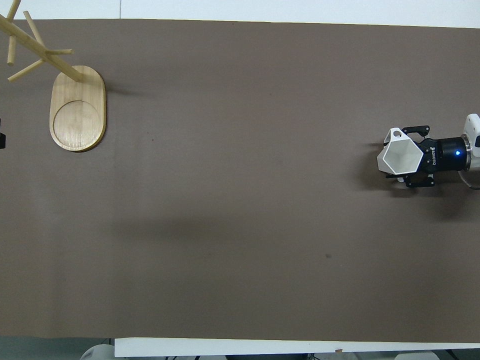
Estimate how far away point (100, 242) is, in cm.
82.9
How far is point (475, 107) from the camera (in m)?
0.876
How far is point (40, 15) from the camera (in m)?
0.888
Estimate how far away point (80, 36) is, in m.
0.883
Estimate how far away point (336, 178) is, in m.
0.851
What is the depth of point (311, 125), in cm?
86.5
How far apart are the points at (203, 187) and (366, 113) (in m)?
0.455
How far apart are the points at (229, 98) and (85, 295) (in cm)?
59.5
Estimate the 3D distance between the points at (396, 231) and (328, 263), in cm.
18.7
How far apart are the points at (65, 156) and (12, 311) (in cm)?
39.0
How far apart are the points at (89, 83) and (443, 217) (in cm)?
94.7
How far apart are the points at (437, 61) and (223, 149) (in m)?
0.597
